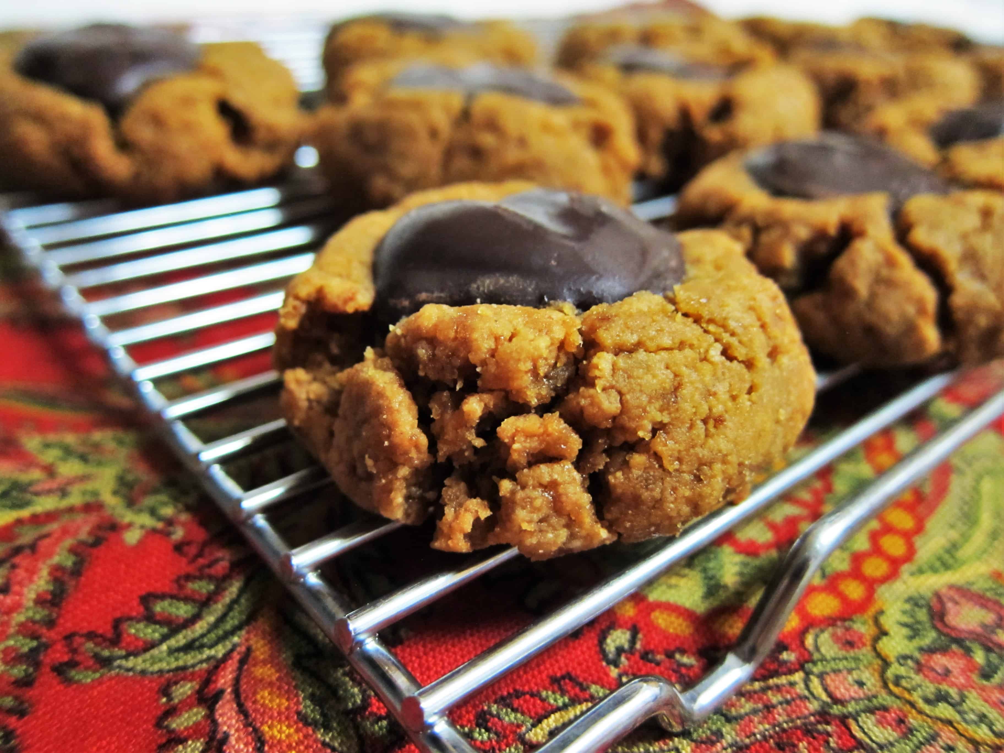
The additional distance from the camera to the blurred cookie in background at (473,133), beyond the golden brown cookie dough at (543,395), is 6 cm.
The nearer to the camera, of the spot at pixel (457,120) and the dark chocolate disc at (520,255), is the dark chocolate disc at (520,255).
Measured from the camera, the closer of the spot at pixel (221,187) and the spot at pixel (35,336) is the spot at pixel (35,336).
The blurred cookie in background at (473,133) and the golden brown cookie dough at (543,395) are 7 cm apart.
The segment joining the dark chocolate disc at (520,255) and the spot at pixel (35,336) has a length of 8 cm.
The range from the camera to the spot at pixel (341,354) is 12 cm.
